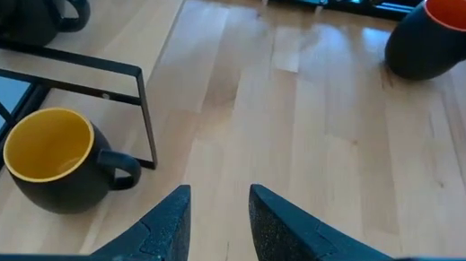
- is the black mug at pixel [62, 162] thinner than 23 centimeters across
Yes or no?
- yes
